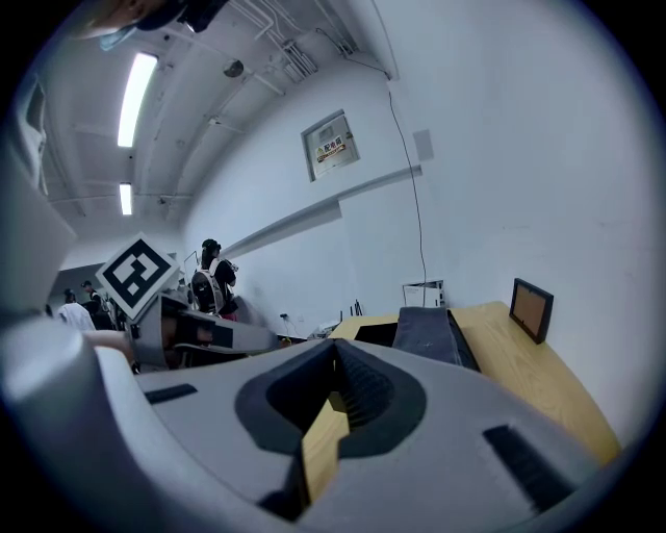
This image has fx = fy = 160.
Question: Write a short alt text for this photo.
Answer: Fisheye view from a gripper over a wooden table in a white-walled room, with people in the background.

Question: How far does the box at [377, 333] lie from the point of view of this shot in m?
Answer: I'd say 0.43 meters.

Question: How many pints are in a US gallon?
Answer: 8 pints

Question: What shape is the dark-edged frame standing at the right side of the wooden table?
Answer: Rectangular

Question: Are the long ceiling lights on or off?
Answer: The ceiling lights are on.

